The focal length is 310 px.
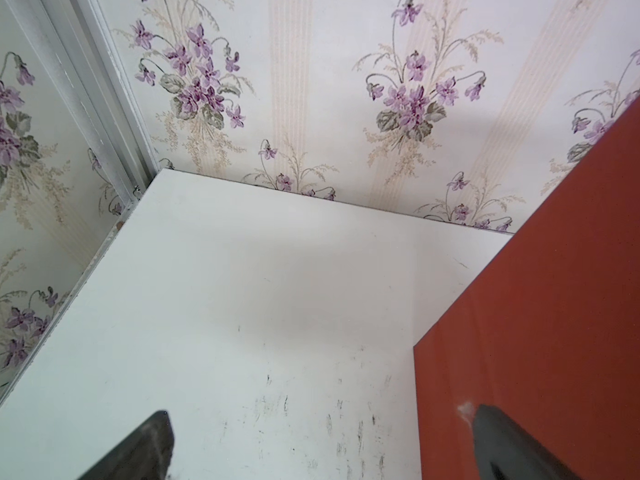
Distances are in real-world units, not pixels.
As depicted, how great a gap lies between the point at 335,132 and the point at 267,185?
11.7cm

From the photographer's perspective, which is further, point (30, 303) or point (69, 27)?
point (30, 303)

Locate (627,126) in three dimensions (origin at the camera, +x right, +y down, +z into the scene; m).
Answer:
(0.110, -0.038, 0.108)

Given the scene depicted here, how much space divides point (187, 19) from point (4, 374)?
1.156 ft

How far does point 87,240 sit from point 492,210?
0.498 metres

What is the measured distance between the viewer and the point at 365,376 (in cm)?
27.0

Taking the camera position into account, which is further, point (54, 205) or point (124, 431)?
point (54, 205)

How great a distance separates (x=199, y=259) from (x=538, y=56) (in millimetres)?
372

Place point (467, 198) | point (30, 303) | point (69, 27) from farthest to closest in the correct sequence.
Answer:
point (467, 198), point (30, 303), point (69, 27)

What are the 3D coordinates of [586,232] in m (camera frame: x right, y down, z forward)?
(0.105, -0.002, 0.119)

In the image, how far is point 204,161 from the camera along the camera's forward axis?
403mm

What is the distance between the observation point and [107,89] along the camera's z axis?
1.054ft

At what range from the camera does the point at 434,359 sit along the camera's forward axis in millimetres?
241

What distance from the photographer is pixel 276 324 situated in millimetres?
293

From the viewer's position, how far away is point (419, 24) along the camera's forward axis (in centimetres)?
27.3

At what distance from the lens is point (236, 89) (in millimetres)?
333

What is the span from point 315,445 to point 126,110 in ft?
1.223

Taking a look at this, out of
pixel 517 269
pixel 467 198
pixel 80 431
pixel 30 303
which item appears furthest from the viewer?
pixel 467 198

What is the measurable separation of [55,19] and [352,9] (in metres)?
0.255

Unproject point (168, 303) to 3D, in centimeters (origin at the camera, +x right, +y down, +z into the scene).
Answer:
(-14.4, 5.8, 29.7)

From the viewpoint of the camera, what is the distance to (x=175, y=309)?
29.4cm

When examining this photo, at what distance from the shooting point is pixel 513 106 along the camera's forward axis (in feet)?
1.015

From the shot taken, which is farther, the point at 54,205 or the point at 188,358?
the point at 54,205
